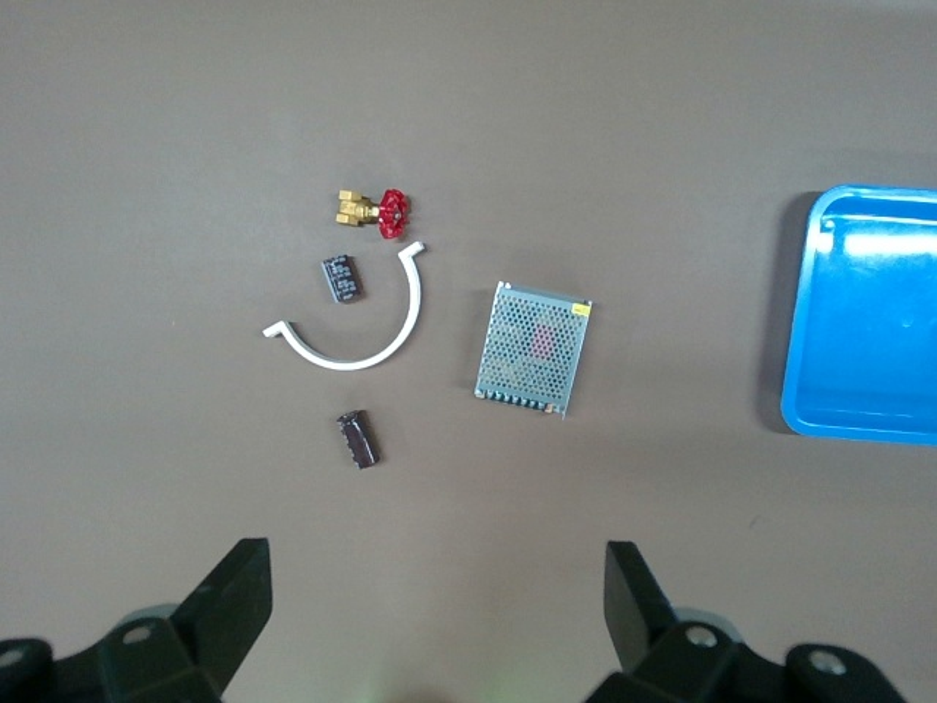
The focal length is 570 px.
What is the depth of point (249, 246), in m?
0.629
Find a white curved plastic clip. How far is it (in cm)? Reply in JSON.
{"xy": [281, 328], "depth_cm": 61.7}
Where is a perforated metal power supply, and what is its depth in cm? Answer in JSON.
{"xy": [535, 337], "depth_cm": 59.7}
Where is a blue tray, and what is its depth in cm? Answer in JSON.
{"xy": [860, 380], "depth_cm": 62.3}
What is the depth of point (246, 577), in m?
0.135
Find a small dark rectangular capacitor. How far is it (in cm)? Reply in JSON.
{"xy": [340, 270], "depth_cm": 60.6}
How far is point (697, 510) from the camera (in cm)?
65.2
